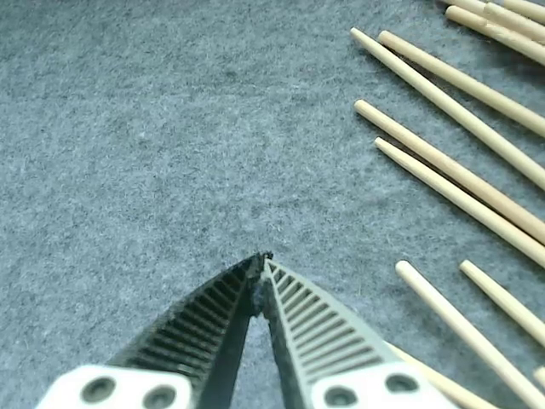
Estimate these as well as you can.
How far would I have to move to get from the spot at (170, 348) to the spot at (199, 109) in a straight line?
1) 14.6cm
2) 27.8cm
1)
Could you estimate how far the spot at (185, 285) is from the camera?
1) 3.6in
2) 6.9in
2)
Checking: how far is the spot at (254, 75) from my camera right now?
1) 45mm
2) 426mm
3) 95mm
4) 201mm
4)
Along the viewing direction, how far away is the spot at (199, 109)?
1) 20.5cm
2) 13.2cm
1)
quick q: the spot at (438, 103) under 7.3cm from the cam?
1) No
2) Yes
1)
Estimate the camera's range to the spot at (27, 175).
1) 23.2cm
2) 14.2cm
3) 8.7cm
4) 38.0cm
1)
